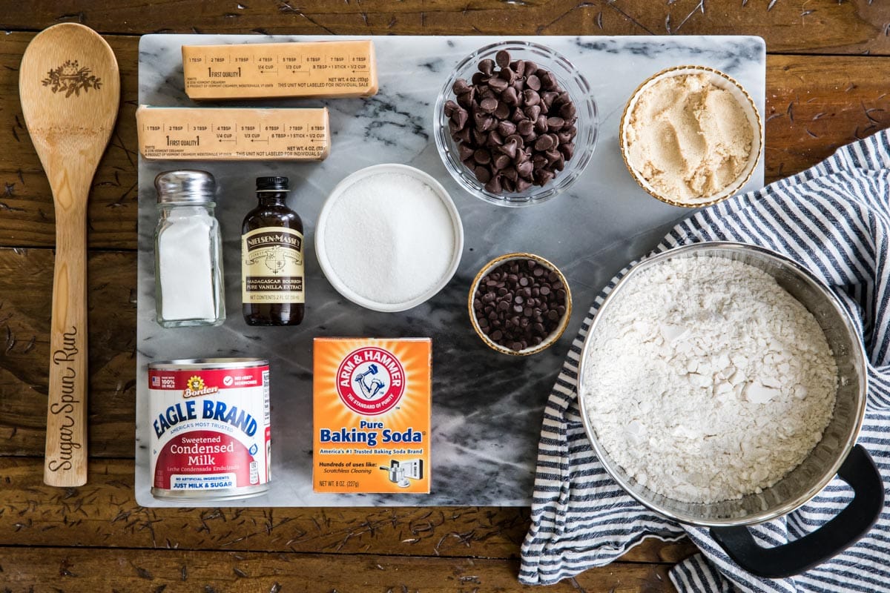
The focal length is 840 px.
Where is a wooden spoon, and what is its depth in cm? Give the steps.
Pixel: (68, 165)
Edge pixels: (65, 485), (68, 23)
Size in pixels = √((68 − 65)² + (485 − 23)²) = 462 px
Actual size ≈ 30.7 cm
Distance from the camera = focal length × actual size ÷ size in pixels = 840 × 30.7 ÷ 462 = 55.8 cm
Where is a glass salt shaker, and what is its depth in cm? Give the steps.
Pixel: (187, 252)
Edge pixels: (183, 170), (190, 325)
Size in pixels = √((190 − 183)² + (325 − 170)²) = 155 px
Actual size ≈ 9.7 cm
Distance from the camera = focal length × actual size ÷ size in pixels = 840 × 9.7 ÷ 155 = 52.6 cm
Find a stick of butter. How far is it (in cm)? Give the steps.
Pixel: (234, 133)
Edge pixels: (138, 132), (330, 137)
Size in pixels = √((330 − 138)² + (137 − 132)²) = 192 px
Actual size ≈ 12.2 cm
Distance from the camera = focal length × actual size ÷ size in pixels = 840 × 12.2 ÷ 192 = 53.4 cm
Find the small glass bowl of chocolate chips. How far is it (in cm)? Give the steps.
Pixel: (515, 123)
Edge pixels: (512, 41), (519, 204)
Size in pixels = √((519 − 512)² + (204 − 41)²) = 163 px
Actual size ≈ 10.0 cm
Distance from the camera = focal length × actual size ÷ size in pixels = 840 × 10.0 ÷ 163 = 51.5 cm
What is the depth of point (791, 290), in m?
0.511
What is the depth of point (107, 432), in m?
0.569
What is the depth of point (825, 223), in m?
0.523
